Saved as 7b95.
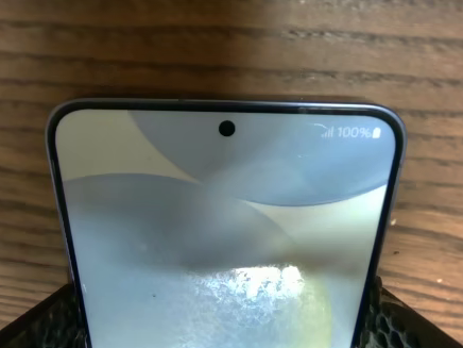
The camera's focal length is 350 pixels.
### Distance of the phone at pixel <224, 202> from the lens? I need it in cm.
7.7 cm

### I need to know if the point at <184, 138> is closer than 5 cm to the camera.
No

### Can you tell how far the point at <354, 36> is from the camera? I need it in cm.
7.2 cm

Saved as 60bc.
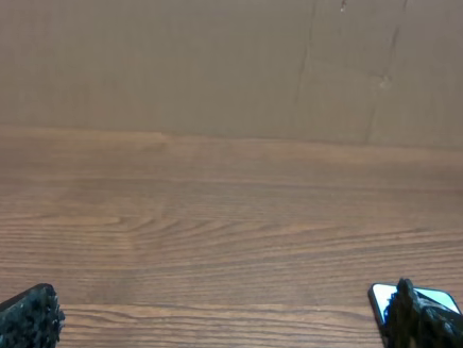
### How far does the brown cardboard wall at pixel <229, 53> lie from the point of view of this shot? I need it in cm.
55.7 cm

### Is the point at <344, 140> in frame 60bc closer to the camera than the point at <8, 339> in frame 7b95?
No

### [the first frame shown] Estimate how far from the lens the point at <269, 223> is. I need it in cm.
7.9 cm

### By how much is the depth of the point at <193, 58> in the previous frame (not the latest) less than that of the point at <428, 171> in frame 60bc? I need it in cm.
49.3 cm

